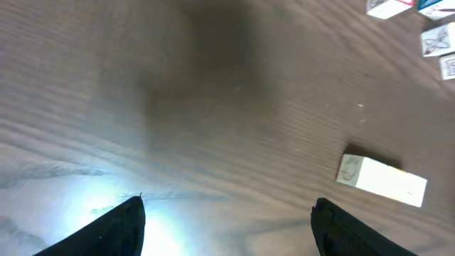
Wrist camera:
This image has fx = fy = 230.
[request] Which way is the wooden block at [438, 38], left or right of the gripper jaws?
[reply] right
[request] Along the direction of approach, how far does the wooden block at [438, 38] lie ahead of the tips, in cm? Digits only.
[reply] 21.6
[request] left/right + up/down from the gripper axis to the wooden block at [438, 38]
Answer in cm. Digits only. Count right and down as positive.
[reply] 24.4, -4.9
